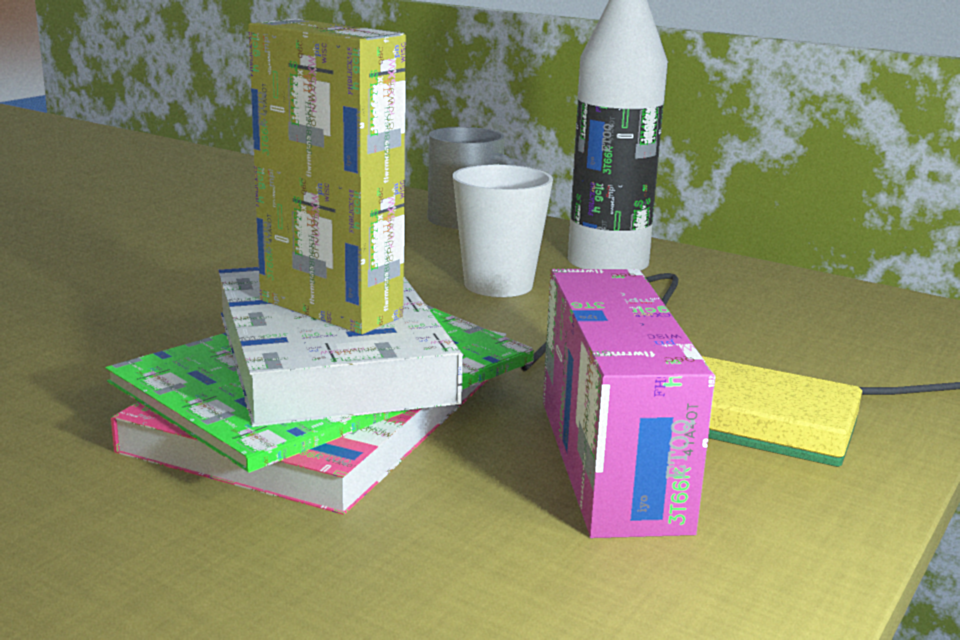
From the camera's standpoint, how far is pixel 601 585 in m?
0.572

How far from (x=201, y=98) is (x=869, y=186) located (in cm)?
110.0

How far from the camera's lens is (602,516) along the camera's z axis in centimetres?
60.7

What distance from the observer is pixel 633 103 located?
38.16 inches

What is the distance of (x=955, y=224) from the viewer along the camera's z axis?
1.290 meters

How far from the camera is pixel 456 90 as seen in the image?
1606 mm

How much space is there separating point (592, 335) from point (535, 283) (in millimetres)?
368

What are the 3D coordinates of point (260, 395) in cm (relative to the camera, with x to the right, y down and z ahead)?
(-12.5, 4.3, 64.5)

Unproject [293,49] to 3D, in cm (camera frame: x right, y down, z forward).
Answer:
(-10.9, -15.8, 66.0)

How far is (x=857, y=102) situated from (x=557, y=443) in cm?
78.6

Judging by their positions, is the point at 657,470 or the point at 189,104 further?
the point at 189,104

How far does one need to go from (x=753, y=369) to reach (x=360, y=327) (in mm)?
273

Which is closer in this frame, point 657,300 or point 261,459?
point 261,459

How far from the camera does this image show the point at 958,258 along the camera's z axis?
51.14 inches

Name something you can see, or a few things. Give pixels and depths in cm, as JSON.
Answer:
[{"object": "box", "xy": [626, 403], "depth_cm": 58.4}, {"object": "cup", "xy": [500, 226], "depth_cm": 92.7}]

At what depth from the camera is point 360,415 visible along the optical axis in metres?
0.668

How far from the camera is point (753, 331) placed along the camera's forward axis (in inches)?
35.57

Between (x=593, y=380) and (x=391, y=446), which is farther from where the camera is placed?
(x=391, y=446)
